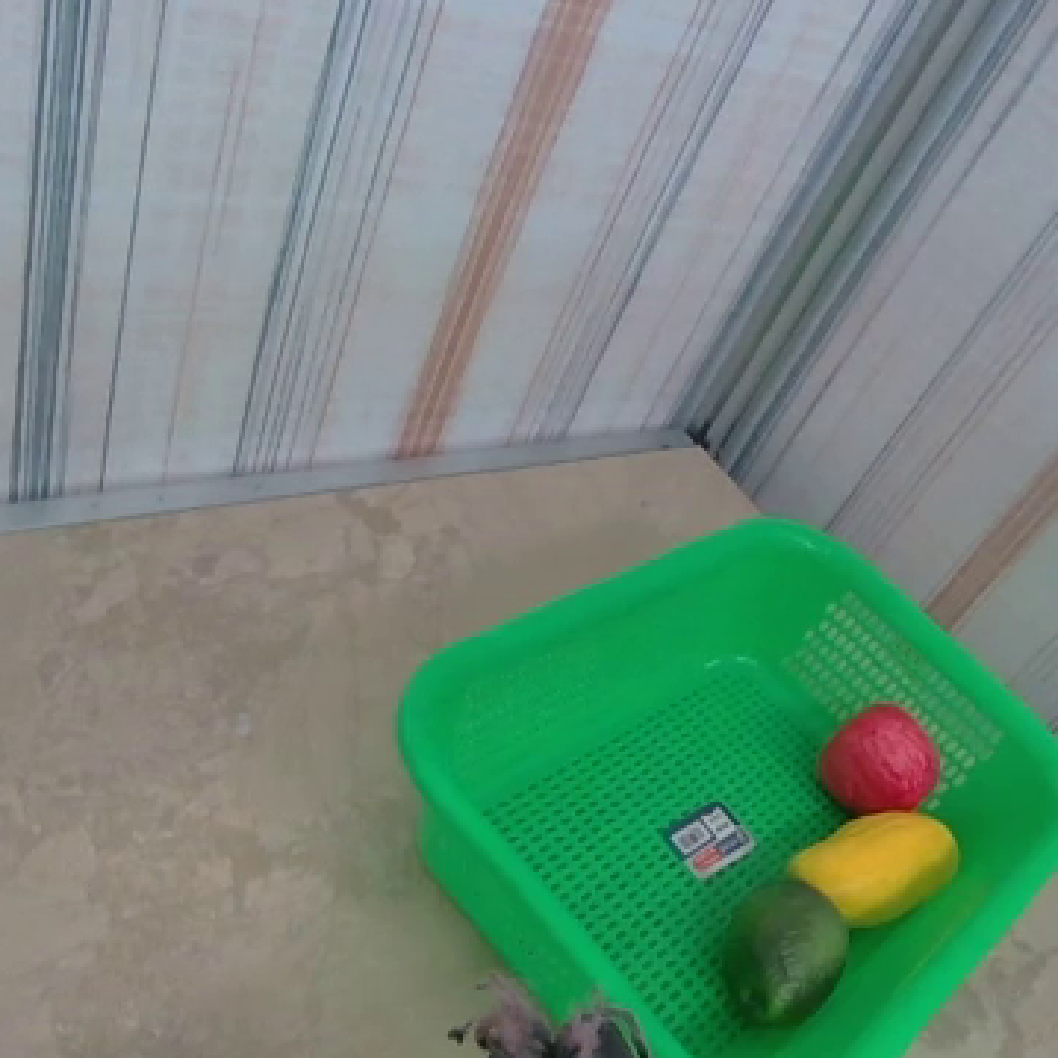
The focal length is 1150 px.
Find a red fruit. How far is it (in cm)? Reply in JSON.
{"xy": [882, 764], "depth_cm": 67.4}
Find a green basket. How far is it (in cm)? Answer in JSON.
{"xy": [685, 685], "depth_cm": 72.4}
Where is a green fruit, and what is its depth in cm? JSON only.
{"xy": [782, 962], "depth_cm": 54.9}
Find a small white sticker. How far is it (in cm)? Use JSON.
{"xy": [705, 838], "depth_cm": 65.2}
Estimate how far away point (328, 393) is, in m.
0.733
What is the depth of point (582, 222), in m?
0.744
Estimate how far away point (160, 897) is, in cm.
51.0
